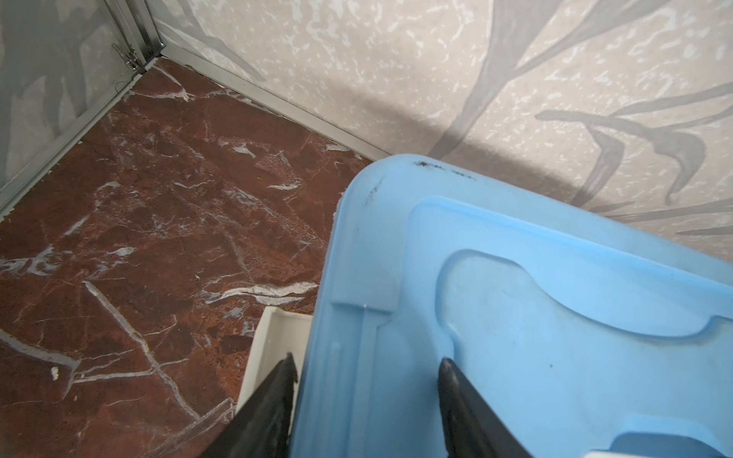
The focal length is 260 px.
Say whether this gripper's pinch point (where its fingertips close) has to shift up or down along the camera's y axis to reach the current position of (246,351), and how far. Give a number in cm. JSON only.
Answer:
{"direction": "down", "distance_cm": 5.2}

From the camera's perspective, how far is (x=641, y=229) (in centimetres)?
36.0

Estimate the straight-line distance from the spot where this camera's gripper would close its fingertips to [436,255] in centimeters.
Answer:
5.4

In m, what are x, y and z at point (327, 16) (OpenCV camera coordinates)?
(-0.037, -0.193, 0.251)

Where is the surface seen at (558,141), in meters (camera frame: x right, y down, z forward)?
(0.218, -0.092, 0.290)

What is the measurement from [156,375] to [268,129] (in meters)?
0.249

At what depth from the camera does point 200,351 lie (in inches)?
8.67

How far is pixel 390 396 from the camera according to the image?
0.088 meters

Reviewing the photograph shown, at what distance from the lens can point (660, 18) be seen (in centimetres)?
18.9

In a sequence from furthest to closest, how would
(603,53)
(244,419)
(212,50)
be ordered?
(212,50), (603,53), (244,419)

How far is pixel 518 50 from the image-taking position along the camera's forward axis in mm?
230

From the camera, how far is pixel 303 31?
0.269 m

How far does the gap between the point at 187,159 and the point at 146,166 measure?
36mm

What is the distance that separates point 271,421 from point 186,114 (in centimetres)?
31.9

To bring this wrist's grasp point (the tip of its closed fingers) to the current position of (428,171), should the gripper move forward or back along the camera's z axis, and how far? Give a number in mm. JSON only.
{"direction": "forward", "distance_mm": 28}

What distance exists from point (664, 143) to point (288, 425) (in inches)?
15.69

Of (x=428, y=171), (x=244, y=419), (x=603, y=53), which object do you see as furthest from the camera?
(x=603, y=53)

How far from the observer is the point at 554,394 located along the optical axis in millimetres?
107

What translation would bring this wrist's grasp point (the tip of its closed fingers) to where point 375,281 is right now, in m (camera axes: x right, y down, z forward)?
(0.005, -0.032, 0.002)

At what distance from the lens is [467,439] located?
68 millimetres

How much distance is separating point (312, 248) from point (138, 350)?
0.162 meters

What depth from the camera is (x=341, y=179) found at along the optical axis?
0.316m

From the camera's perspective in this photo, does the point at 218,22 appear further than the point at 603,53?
Yes

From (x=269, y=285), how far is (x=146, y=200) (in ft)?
0.453

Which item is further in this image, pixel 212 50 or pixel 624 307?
pixel 212 50

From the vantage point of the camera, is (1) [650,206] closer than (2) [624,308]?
No

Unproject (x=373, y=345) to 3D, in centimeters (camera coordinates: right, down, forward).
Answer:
(0.3, 3.8, 8.8)
